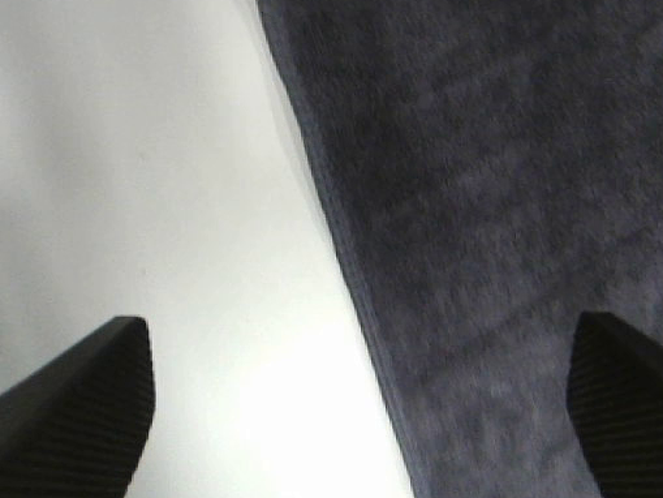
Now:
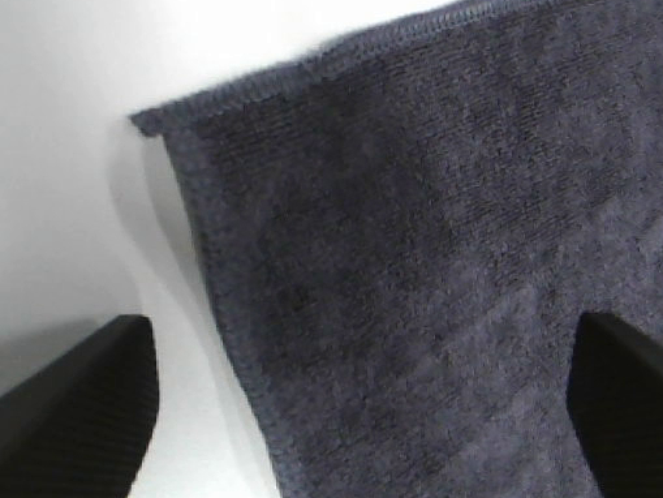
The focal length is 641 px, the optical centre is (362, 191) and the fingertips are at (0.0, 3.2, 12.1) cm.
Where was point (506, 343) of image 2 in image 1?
[500, 100]
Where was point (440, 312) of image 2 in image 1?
[442, 61]
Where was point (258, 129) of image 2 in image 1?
out of view
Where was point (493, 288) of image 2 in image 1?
[490, 51]
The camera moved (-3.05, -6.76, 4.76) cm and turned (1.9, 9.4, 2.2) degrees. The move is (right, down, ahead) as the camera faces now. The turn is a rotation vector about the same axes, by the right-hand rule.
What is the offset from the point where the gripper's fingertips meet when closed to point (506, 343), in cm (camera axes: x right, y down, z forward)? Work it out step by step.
Same point in image 1: (500, 100)
Lens distortion: small
With the camera's turn undone = (500, 100) rotated by (-1.9, -9.4, -2.2) degrees = (389, 120)
Parallax in y = 120 - 343 = -223 px
Pixels from centre = 120 - 191 = -71 px
Depth = (focal length · move down - pixels from centre · move ahead) / parallax = (641 · (-6.76) - (-71) · 4.76) / (-223) = (-4333.16 - (-337.96)) / (-223) = -3995.2 / (-223) = 17.9 cm
Right of the camera = (x - centre x) · depth / focal length = (506 - 362) · 17.9 / 641 = 4.0 cm
Down from the camera = (y - centre y) · depth / focal length = (343 - 191) · 17.9 / 641 = 4.2 cm
Offset = (right, down, depth) - fingertips = (4.0, 4.2, 17.9) - (0.0, 3.2, 12.1) = (4.0, 1.0, 5.8) cm
Is that point where the fingertips would close? no
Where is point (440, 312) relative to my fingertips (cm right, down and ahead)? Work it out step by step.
Same point in image 1: (442, 61)
Lens distortion: small
With the camera's turn undone = (442, 61) rotated by (-1.9, -9.4, -2.2) degrees = (332, 83)
Parallax in y = 83 - 312 = -229 px
Pixels from centre = 83 - 191 = -108 px
Depth = (focal length · move down - pixels from centre · move ahead) / parallax = (641 · (-6.76) - (-108) · 4.76) / (-229) = (-4333.16 - (-514.08)) / (-229) = -3819.08 / (-229) = 16.7 cm
Right of the camera = (x - centre x) · depth / focal length = (440 - 362) · 16.7 / 641 = 2.0 cm
Down from the camera = (y - centre y) · depth / focal length = (312 - 191) · 16.7 / 641 = 3.2 cm
Offset = (right, down, depth) - fingertips = (2.0, 3.2, 16.7) - (0.0, 3.2, 12.1) = (2.0, 0.0, 4.6) cm
Is that point where the fingertips would close? no
